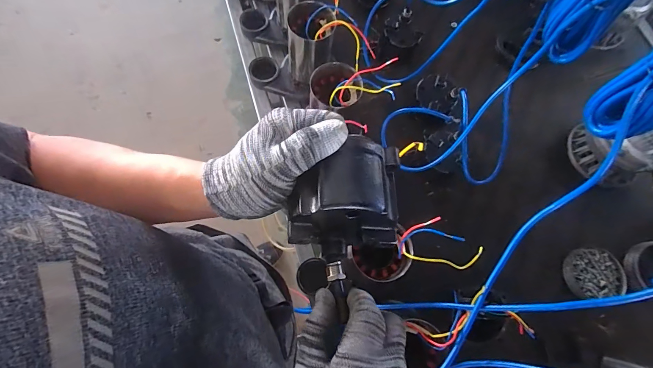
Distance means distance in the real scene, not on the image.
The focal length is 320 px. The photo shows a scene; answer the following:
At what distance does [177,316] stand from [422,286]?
0.520 meters

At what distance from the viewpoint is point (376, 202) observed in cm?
24.4

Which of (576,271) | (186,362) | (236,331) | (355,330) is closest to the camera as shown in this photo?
(355,330)

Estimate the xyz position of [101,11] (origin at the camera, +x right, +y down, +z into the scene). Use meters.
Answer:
(-1.198, -0.917, 1.729)

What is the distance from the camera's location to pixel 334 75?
1.929ft

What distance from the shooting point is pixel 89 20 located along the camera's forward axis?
170.1 centimetres

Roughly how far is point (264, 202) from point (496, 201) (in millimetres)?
621

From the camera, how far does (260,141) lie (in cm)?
25.0

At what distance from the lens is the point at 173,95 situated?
1.635 metres

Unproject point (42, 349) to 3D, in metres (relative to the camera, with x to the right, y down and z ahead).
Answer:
(-0.144, 0.084, 0.165)

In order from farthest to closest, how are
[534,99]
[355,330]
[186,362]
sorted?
[534,99] > [186,362] > [355,330]

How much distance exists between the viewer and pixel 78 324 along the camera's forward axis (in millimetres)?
186

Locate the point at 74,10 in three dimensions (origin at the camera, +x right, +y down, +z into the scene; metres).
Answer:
(-1.325, -0.911, 1.706)

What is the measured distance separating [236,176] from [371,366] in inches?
6.57

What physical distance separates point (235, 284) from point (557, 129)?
785 millimetres

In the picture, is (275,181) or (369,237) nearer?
(275,181)

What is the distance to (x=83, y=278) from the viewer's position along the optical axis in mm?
201

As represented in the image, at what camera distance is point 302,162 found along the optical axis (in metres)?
0.241

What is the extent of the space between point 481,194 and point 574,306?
0.377 meters

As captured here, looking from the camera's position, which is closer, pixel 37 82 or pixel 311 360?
pixel 311 360

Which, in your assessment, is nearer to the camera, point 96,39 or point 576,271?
point 576,271

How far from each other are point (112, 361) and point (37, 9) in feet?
7.473

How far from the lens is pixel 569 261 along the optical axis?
649 mm
